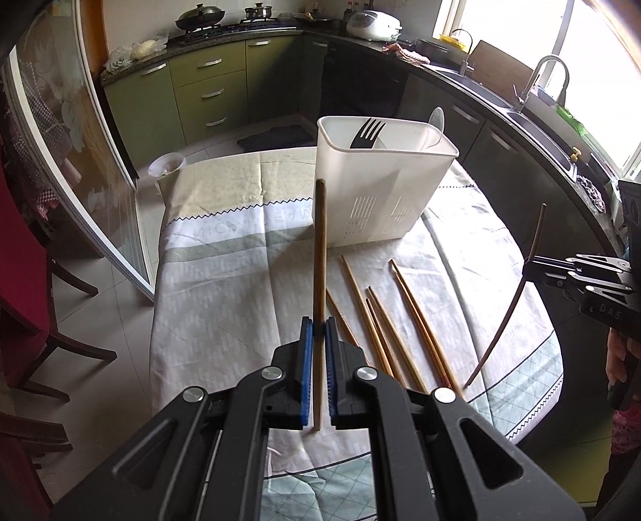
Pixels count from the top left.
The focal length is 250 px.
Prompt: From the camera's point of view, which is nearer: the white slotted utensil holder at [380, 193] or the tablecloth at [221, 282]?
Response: The white slotted utensil holder

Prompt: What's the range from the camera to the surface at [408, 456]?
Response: About 4.4cm

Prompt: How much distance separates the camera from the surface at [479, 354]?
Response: About 26.8cm

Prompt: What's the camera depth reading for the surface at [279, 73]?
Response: About 132.3cm

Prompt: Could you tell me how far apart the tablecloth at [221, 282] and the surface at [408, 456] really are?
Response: About 28.2cm

